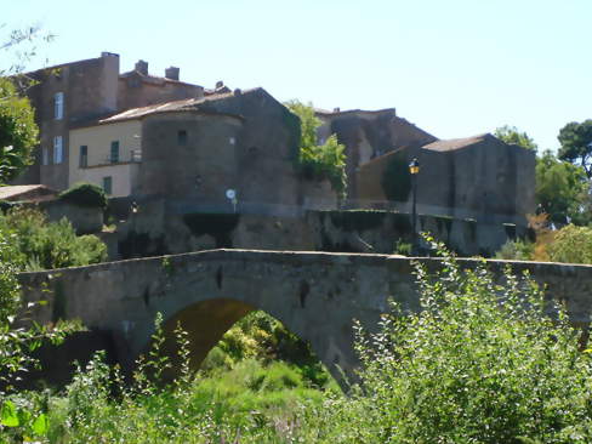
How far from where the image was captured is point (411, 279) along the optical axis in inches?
556

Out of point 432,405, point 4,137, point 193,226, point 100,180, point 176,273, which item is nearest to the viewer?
point 432,405

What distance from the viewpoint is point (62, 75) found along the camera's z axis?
52133 millimetres

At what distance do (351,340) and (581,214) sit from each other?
36.3m

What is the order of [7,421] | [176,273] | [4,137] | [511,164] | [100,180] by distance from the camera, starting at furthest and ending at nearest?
[511,164]
[100,180]
[4,137]
[176,273]
[7,421]

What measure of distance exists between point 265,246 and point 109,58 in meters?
17.1

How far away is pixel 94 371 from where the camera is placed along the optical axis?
13426mm

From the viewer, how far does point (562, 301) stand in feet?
42.2

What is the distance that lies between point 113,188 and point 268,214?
8045mm

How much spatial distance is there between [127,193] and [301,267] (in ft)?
105

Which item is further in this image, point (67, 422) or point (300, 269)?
point (300, 269)

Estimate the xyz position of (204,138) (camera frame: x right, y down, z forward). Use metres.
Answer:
(-4.01, -3.64, 44.22)

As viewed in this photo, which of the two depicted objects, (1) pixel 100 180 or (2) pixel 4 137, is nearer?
(2) pixel 4 137

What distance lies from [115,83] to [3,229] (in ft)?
145

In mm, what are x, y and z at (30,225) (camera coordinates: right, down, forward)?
(-7230, 83, 27511)

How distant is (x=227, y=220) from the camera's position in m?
40.8

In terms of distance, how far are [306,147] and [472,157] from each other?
10.6 m

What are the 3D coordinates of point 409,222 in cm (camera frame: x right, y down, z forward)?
(472, 3, 4210)

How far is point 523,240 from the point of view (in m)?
46.4

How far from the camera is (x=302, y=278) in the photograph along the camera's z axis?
16.0 meters

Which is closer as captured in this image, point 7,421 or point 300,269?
point 7,421

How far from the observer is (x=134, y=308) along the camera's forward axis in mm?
19962

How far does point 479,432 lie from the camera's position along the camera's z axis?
7.80 m
